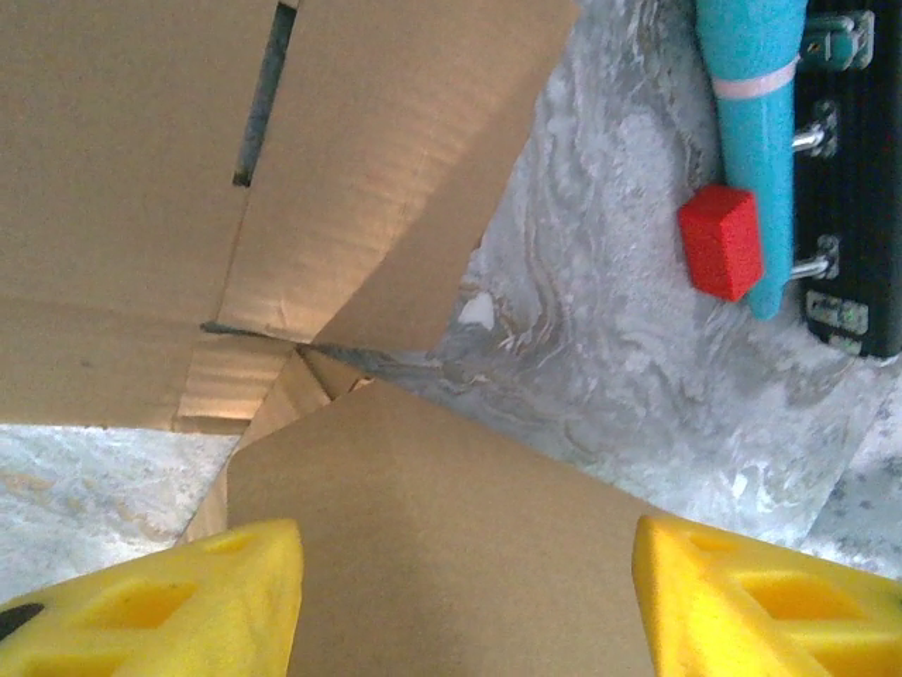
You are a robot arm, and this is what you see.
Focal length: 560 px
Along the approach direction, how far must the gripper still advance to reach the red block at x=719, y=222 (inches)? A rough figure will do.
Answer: 9 in
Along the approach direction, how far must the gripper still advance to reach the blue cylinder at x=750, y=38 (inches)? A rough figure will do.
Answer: 8 in
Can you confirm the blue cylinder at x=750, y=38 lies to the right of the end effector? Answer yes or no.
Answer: yes
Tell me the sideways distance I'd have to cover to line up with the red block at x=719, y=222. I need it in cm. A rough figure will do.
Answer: 14 cm right
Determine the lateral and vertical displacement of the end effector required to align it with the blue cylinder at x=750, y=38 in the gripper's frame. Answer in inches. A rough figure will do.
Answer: 5 in right, then 3 in up
